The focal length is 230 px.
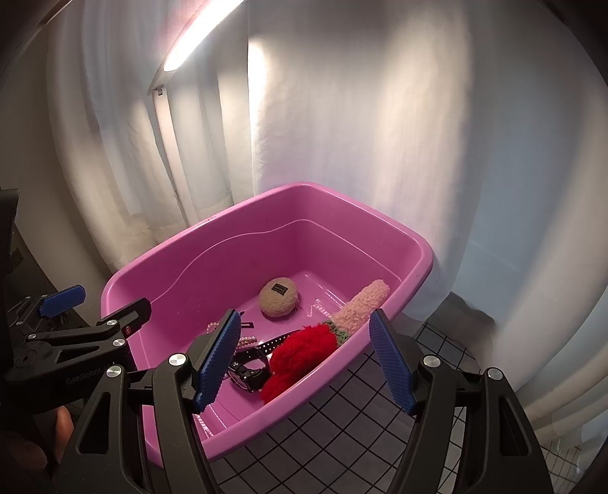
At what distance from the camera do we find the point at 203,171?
48.5 centimetres

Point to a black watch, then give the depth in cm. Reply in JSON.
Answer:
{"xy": [247, 371], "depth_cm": 27.5}

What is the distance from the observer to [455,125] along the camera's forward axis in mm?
142

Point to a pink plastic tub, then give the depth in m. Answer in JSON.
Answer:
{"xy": [266, 258], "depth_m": 0.394}

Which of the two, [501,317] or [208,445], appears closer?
[208,445]

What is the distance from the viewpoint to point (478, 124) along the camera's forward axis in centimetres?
12.7

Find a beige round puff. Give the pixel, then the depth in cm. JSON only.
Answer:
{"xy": [278, 296], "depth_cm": 37.8}

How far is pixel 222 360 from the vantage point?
0.09 m

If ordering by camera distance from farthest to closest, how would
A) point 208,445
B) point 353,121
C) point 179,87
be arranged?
1. point 179,87
2. point 353,121
3. point 208,445

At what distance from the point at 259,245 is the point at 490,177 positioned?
1.138ft

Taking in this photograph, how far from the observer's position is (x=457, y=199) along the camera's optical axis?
0.18 m

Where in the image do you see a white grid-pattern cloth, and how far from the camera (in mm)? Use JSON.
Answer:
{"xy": [361, 437], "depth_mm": 247}

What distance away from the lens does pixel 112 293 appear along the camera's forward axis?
21.3 cm

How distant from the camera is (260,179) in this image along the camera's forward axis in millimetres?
343

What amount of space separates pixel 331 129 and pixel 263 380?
36.4 centimetres

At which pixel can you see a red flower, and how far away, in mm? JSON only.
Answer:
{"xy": [304, 355], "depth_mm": 157}

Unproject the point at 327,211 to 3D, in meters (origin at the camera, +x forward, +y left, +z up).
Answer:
(0.351, -0.034, 0.073)

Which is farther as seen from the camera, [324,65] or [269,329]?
[269,329]

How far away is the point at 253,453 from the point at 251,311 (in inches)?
9.58

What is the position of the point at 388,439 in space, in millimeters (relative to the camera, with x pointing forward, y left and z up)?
(239, -116, -253)

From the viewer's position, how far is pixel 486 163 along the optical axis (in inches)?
5.93
